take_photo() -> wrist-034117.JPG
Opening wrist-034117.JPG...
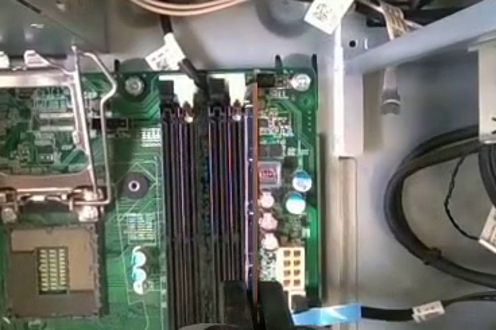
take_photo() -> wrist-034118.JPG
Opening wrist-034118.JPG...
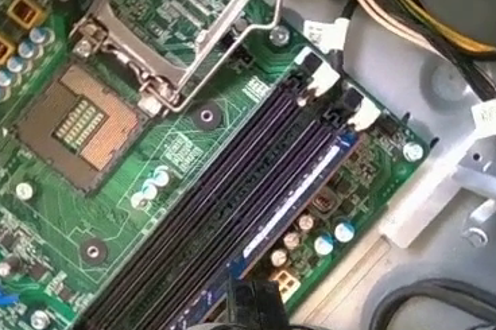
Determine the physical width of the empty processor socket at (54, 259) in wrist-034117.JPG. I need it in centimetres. 4.0
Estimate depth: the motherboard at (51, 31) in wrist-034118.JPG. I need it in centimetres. 21.4
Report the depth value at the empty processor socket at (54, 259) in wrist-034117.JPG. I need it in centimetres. 23.4
